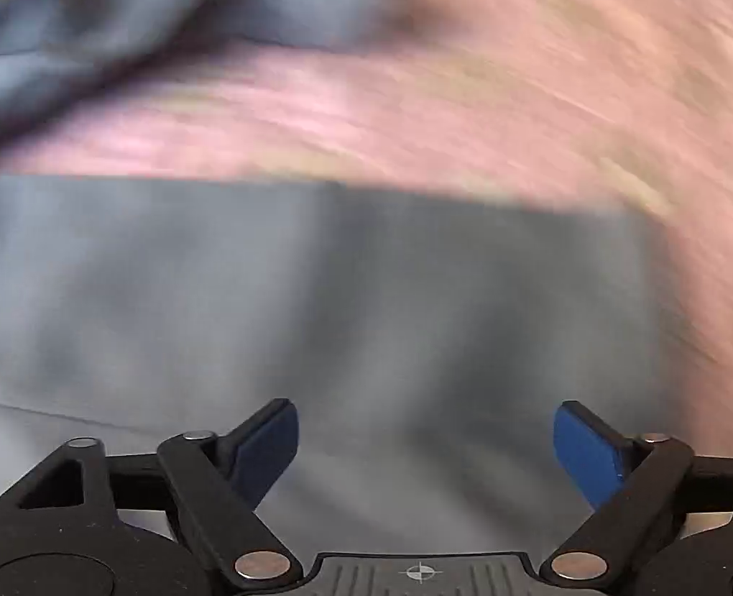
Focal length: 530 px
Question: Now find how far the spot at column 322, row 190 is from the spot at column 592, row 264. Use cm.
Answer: around 14.2cm

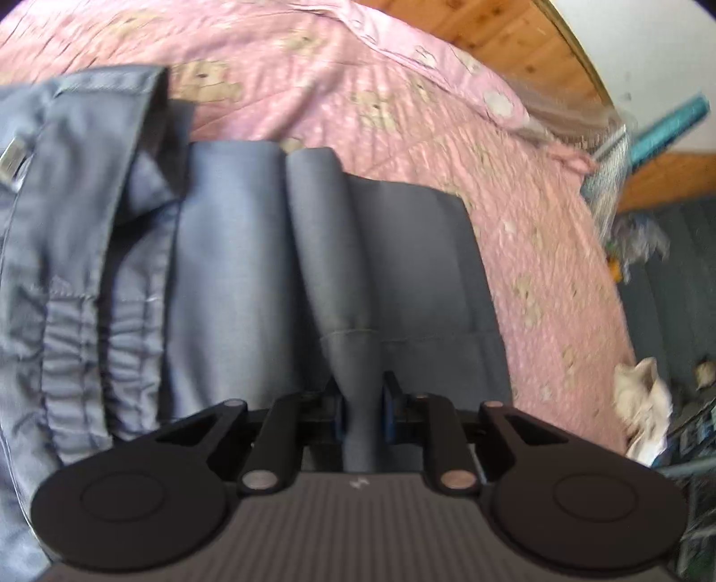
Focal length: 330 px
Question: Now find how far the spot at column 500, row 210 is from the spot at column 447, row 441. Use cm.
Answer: around 32.3cm

